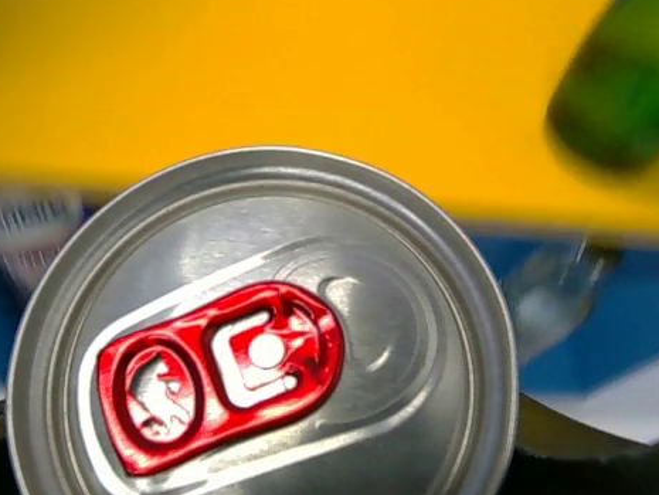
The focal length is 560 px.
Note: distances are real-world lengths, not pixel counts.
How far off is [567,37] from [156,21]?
234 mm

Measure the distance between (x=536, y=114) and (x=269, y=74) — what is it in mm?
137

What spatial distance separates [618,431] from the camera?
51.4 centimetres

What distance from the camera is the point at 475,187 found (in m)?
0.25

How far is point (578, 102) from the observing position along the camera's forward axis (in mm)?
254

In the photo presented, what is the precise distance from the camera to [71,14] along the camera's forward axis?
25.2 cm

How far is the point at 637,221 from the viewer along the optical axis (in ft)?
0.87

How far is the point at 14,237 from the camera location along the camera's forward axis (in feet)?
0.93

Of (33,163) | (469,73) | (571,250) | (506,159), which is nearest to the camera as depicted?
(33,163)

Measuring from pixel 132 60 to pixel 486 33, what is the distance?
19.3 centimetres

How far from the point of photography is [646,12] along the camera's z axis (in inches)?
8.46

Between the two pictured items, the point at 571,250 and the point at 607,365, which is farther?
the point at 607,365

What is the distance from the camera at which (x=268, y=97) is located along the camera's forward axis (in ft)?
0.83

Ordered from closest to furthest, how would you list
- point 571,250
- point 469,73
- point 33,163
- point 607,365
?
point 33,163, point 469,73, point 571,250, point 607,365

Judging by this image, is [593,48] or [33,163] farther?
[593,48]

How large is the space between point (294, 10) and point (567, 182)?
162 millimetres

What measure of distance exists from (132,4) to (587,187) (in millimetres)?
235

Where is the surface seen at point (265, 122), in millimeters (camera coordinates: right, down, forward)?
(-28, -55, 244)

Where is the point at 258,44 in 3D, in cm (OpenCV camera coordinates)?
(-3.4, -9.8, 26.9)

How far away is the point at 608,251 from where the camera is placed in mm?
380

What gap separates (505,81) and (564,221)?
8.6cm

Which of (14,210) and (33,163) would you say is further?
(14,210)

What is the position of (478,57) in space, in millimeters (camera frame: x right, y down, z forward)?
(80, -102, 301)
